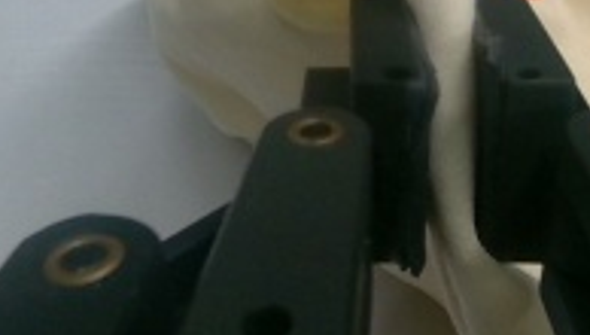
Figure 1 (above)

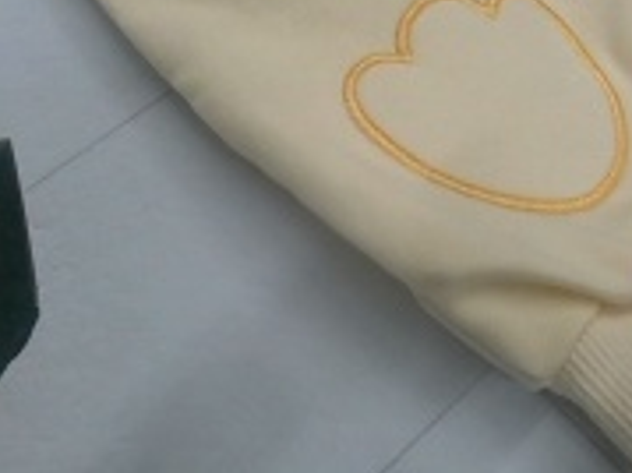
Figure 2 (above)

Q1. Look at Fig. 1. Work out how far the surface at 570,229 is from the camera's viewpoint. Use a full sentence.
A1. By my estimate, the surface at 570,229 is 7.9cm from the camera.

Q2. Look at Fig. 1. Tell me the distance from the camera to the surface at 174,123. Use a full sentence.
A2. The estimated depth of the surface at 174,123 from the camera is 21.9cm.

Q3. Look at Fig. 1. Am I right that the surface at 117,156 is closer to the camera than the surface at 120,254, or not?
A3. no

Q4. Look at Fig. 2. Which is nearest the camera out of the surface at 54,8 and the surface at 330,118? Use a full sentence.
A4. The nearer to the camera, of the surface at 54,8 and the surface at 330,118, is the surface at 330,118.

